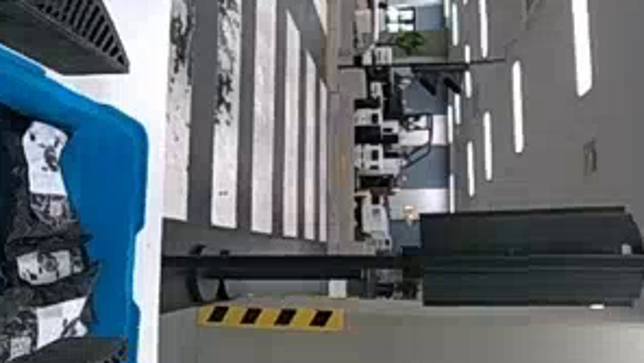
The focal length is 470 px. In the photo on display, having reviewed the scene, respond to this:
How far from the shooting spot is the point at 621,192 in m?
3.653

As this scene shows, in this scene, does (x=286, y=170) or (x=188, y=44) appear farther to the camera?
(x=286, y=170)

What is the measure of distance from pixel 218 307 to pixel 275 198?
1.638m

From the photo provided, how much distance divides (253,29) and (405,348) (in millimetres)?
2570

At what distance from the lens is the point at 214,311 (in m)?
2.545

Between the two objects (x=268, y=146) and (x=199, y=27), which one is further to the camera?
(x=268, y=146)

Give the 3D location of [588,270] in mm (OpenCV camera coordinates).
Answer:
(888, 299, 1598)

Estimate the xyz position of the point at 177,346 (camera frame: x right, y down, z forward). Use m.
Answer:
(-0.724, 0.825, 2.287)

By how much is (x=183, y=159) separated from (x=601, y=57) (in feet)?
11.675

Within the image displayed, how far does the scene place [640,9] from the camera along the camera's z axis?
344.1cm

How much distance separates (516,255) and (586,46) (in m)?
3.474

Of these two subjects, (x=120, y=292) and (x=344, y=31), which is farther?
(x=344, y=31)

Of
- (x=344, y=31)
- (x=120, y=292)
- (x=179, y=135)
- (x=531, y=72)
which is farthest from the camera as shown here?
(x=344, y=31)

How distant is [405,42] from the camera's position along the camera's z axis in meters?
8.414

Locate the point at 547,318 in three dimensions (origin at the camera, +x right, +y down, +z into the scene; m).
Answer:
(1.091, 0.668, 2.309)

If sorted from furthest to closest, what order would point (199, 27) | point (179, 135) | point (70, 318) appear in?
point (199, 27) > point (179, 135) > point (70, 318)

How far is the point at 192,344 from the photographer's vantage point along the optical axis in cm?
245.0

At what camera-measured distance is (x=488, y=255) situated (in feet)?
5.285

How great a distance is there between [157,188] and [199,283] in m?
1.943

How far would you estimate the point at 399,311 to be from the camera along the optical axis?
2.460 m

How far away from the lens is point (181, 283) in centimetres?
236.5

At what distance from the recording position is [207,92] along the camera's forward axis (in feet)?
9.077

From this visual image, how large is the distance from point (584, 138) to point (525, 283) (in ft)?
10.830
